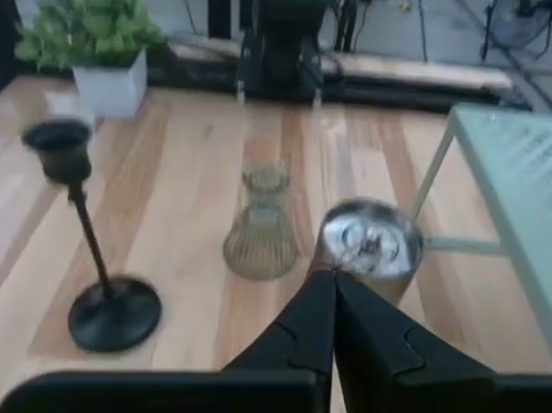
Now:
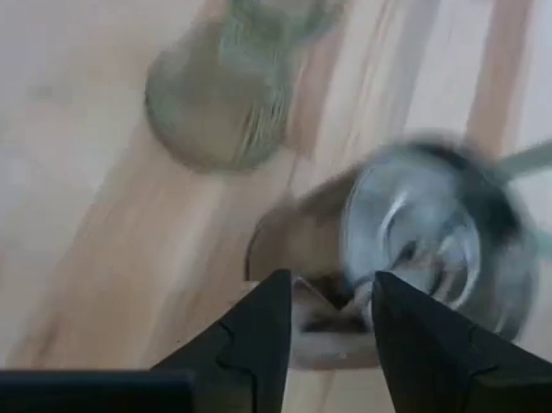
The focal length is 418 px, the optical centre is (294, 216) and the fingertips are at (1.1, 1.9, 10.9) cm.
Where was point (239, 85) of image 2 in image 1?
[265, 232]
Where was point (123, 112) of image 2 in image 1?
[217, 268]
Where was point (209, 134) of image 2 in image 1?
[260, 261]
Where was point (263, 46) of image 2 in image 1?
[268, 206]
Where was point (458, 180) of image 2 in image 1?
[366, 212]
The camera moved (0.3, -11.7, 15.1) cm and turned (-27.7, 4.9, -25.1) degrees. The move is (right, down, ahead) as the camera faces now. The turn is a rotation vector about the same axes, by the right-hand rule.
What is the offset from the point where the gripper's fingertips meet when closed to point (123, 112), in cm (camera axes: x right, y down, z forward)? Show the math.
Same point in image 1: (217, 268)
Lens distortion: small
With the camera's turn undone = (217, 268) rotated by (27.7, -4.9, 25.1) degrees = (203, 13)
Parallax in y = 13 − 112 = -99 px
Pixels from centre = 13 − 216 = -203 px
Depth = (focal length × move down − pixels from centre × move ahead) ÷ parallax = (418 × (-11.7) − (-203) × 15.1) ÷ (-99) = (-4890.6 − (-3065.3)) ÷ (-99) = -1825.3 ÷ (-99) = 18.4 cm
Right of the camera = (x − centre x) × depth ÷ focal length = (123 − 294) × 18.4 ÷ 418 = -7.5 cm
Down from the camera = (y − centre y) × depth ÷ focal length = (112 − 216) × 18.4 ÷ 418 = -4.6 cm
From the fingertips = (right, down, depth) − fingertips = (-7.5, -4.6, 18.4) − (1.1, 1.9, 10.9) = (-8.6, -6.5, 7.5) cm
Would closing now pinch that exact spot? no
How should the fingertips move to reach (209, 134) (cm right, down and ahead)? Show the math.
Same point in image 1: (260, 261)
Lens distortion: small
With the camera's turn undone = (260, 261) rotated by (27.7, -4.9, 25.1) degrees = (250, 27)
Parallax in y = 27 − 134 = -107 px
Pixels from centre = 27 − 216 = -189 px
Depth = (focal length × move down − pixels from centre × move ahead) ÷ parallax = (418 × (-11.7) − (-189) × 15.1) ÷ (-107) = (-4890.6 − (-2853.9)) ÷ (-107) = -2036.7 ÷ (-107) = 19.0 cm
Right of the camera = (x − centre x) × depth ÷ focal length = (209 − 294) × 19.0 ÷ 418 = -3.9 cm
Down from the camera = (y − centre y) × depth ÷ focal length = (134 − 216) × 19.0 ÷ 418 = -3.7 cm
From the fingertips = (right, down, depth) − fingertips = (-3.9, -3.7, 19.0) − (1.1, 1.9, 10.9) = (-5.0, -5.6, 8.1) cm
Would closing now pinch that exact spot? no
